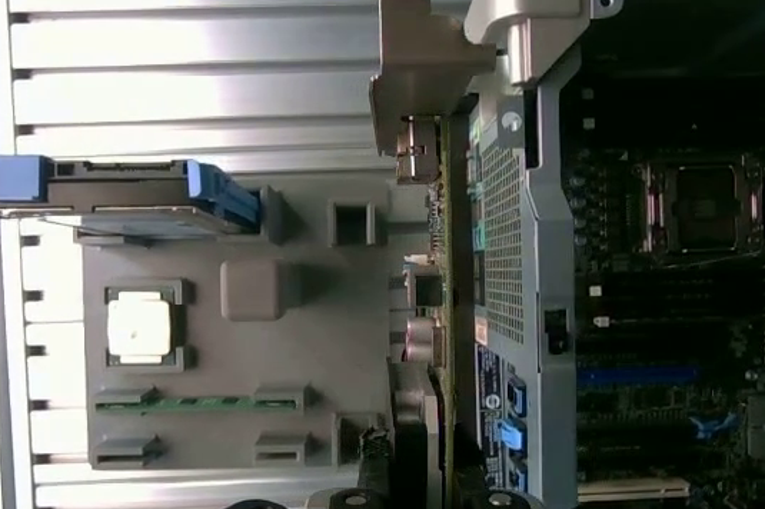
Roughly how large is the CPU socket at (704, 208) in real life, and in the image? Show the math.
Physical size ≈ 8.6 cm
Edge pixels: (644, 212), (762, 205)
Size in pixels = sqrt((762 - 644)^2 + (212 - 205)^2) = 118 px
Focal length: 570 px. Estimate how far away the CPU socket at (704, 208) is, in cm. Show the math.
Distance from the camera = focal length * physical size / size in pixels = 570 * 8.6 / 118 = 41.5 cm
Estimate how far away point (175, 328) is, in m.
0.39
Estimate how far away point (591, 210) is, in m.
0.40
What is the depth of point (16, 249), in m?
0.41
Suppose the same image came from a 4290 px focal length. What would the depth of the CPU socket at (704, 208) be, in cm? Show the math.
Distance from the camera = focal length * physical size / size in pixels = 4290 * 8.6 / 118 = 312.7 cm
